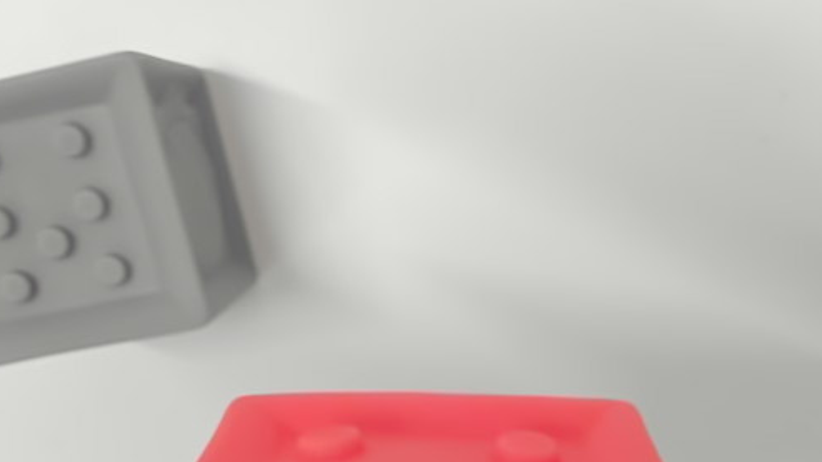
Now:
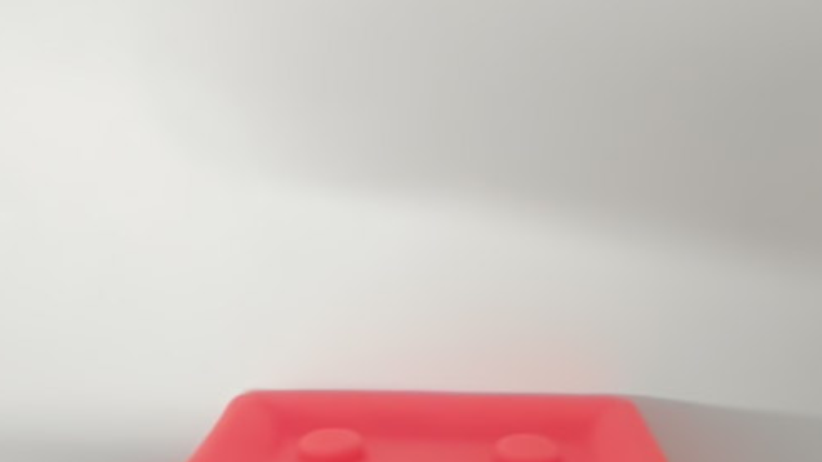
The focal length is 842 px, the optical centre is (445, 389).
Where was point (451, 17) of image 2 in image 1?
out of view
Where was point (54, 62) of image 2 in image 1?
[689, 299]
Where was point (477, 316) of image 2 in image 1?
out of view
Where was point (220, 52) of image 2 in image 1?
[761, 312]
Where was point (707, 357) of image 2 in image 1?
out of view
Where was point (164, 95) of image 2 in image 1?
[729, 323]
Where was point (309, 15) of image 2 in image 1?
[805, 307]
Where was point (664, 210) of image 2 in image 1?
out of view
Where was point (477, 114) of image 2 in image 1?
out of view
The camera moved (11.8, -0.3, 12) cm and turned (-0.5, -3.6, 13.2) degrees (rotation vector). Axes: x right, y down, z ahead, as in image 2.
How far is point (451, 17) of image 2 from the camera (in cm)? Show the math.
Match in image 1: out of view, so can't triangulate
Depth by eye: about 10.0 cm
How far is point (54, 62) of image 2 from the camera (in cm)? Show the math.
Match in image 1: (689, 299)
Lens distortion: small
Without the rotation = (689, 299) rotated by (0.5, 3.6, -13.2) degrees = (719, 229)
Shift in x = 719 - 54 = 665 px
Pixels from centre = 719 - 445 = 274 px
Depth = (focal length * move right - pixels from centre * move ahead) / shift = (842 * 11.8 - 274 * 12) / 665 = (9935.6 - 3288) / 665 = 6647.6 / 665 = 10.0 cm
